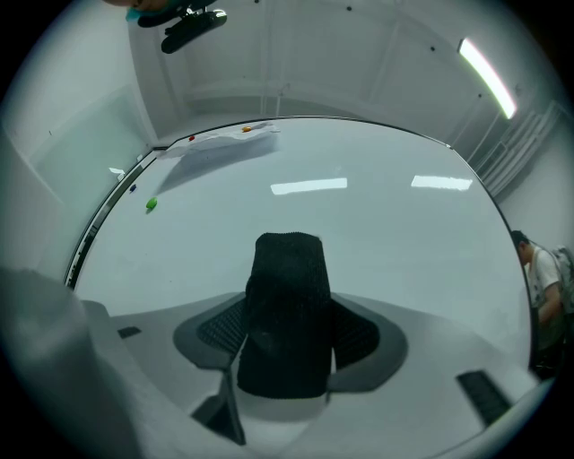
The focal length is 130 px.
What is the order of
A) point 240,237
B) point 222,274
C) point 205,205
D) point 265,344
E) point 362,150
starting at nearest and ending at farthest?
point 265,344, point 222,274, point 240,237, point 205,205, point 362,150

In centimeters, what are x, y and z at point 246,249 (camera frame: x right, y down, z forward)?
(-3.8, 2.2, 12.6)

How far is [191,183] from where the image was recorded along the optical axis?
0.717 ft

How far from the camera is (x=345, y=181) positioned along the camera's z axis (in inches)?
6.51

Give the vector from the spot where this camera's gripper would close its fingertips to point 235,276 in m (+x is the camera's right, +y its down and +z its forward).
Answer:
(-0.038, -0.009, 0.005)

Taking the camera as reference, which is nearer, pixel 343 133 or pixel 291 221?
pixel 291 221

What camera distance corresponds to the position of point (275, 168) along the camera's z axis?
0.655ft

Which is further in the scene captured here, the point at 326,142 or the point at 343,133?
the point at 343,133

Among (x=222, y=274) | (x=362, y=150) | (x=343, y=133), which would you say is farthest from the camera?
(x=343, y=133)

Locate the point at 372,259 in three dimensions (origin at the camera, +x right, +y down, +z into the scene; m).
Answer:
(0.076, 0.028, 0.105)

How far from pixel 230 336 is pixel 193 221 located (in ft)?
0.488

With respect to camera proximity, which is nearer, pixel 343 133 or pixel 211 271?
pixel 211 271

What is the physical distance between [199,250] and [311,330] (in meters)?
0.132

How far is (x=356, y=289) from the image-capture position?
9.4 cm

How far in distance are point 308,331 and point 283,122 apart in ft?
1.569

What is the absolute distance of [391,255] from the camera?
10.4cm

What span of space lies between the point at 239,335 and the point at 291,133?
1.224 feet

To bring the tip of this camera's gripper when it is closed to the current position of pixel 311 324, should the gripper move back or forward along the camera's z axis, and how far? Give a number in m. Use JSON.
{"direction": "back", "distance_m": 0.036}

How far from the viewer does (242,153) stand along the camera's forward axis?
0.252 metres

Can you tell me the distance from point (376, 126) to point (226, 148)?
42.5cm

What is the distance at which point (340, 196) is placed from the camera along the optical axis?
0.495 feet

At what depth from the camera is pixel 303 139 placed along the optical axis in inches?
10.15

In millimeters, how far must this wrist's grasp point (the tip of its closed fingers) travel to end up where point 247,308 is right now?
31

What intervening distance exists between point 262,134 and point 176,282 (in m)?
0.286

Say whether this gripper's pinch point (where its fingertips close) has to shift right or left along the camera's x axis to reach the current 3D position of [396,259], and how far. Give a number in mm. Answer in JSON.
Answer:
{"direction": "right", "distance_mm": 108}

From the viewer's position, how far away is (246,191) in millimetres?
177

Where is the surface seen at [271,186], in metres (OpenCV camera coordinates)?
(-0.020, -0.056, 0.177)
